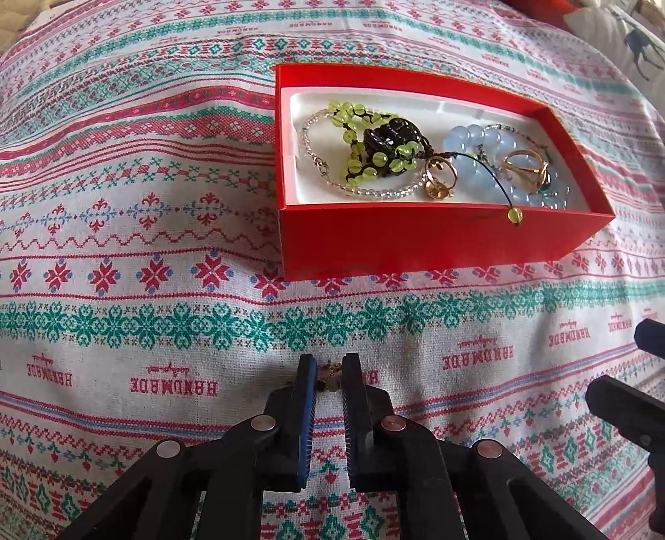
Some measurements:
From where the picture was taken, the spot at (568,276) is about 15.7 cm away.
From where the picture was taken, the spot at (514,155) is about 14.0 cm away.
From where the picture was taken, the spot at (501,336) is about 13.8 cm away.
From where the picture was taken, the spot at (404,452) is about 6.7 cm away.
